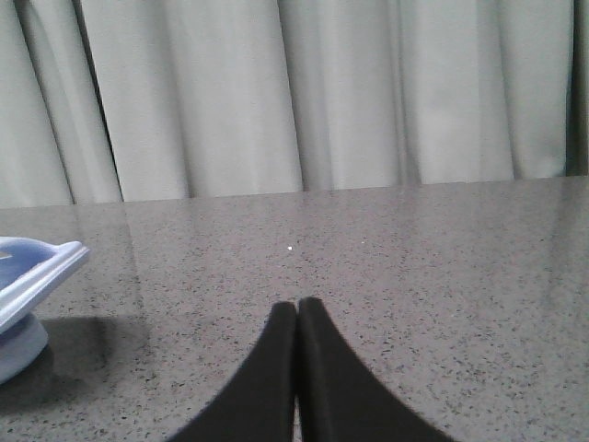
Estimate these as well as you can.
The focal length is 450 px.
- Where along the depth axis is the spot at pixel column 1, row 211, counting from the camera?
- 662 mm
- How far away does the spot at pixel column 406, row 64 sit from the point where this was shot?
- 606 mm
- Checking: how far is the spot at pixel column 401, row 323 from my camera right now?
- 307 mm
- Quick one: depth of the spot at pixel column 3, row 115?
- 630 mm
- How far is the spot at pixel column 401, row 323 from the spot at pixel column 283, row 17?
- 445 mm
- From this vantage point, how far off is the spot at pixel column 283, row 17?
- 593 mm
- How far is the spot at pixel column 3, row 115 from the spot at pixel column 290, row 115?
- 398 mm
